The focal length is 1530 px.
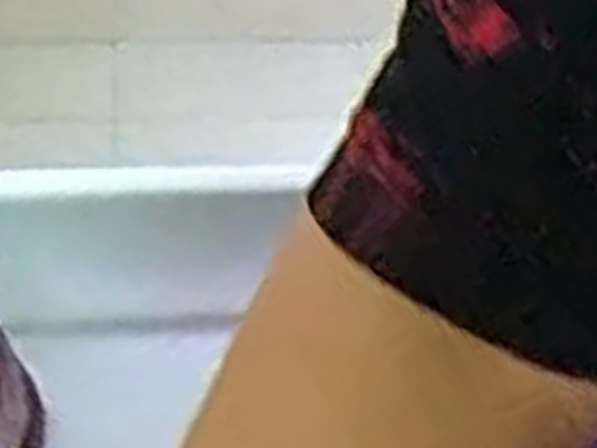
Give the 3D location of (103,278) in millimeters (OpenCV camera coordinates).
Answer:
(-79, 22, 621)

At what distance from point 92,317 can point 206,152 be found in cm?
124.5

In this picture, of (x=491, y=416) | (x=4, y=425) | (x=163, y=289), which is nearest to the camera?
(x=491, y=416)

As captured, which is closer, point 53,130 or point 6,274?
point 6,274

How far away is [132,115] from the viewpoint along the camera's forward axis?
178.2cm

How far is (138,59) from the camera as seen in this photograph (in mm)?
1785

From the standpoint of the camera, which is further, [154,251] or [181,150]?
[181,150]

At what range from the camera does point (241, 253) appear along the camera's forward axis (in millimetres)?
629

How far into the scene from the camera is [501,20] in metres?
0.270

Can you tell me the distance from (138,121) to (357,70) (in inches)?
12.94

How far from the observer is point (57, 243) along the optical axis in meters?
0.616

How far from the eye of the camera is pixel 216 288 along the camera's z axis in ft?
2.061

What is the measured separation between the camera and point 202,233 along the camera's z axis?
627mm

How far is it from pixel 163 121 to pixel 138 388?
3.986 ft

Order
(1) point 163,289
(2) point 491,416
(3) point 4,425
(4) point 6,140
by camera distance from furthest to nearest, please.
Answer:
(4) point 6,140
(1) point 163,289
(3) point 4,425
(2) point 491,416

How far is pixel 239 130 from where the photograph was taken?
6.124ft

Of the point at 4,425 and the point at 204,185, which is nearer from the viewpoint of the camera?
the point at 4,425

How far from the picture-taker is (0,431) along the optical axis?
56.5 centimetres

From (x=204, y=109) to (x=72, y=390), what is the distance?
49.03 inches

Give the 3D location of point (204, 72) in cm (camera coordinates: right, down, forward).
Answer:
(-11.2, -18.0, 182.4)

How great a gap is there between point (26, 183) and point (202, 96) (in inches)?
48.59

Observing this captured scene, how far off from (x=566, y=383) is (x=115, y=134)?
151.6 cm

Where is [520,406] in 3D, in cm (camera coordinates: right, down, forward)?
(4.4, 3.6, 29.9)
